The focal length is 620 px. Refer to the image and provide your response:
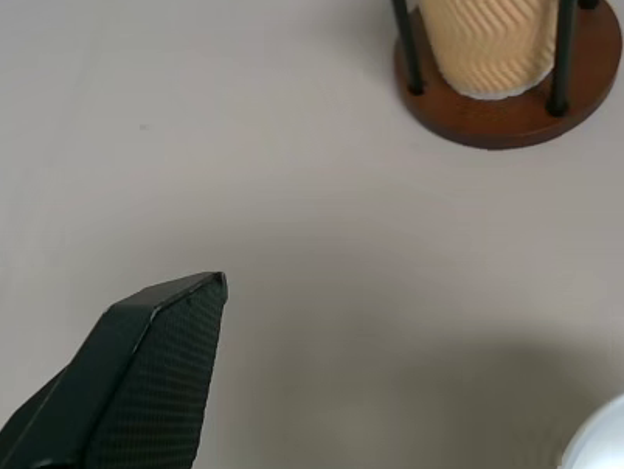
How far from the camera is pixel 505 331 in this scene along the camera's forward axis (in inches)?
9.27

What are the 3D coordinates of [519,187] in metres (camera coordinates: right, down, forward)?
(0.091, -0.021, 0.262)

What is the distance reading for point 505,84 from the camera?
258 mm

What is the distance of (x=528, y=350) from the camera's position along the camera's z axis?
229 millimetres

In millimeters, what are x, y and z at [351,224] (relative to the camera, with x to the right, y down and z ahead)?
(18, -4, 277)

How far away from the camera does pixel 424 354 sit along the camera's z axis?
23.9 cm

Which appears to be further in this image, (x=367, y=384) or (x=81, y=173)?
(x=81, y=173)

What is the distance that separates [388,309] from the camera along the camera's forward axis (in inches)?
9.91

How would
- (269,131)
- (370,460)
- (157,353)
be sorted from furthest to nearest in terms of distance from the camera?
(269,131), (370,460), (157,353)

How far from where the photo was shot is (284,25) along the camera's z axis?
337 mm

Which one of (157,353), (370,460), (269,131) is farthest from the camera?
(269,131)

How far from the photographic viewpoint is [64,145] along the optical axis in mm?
349

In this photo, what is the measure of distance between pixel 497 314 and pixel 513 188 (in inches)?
2.31

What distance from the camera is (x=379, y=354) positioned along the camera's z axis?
24.2 cm

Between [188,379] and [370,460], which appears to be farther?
[370,460]

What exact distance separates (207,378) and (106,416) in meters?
0.034

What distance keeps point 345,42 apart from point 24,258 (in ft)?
0.654

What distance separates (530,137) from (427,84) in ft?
0.180

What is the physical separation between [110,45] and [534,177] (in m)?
0.257

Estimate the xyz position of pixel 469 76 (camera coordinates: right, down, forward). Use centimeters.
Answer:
(6.8, -6.8, 25.9)

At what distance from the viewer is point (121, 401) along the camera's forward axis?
0.067 metres

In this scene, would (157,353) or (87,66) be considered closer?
(157,353)

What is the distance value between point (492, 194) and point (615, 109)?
0.225ft
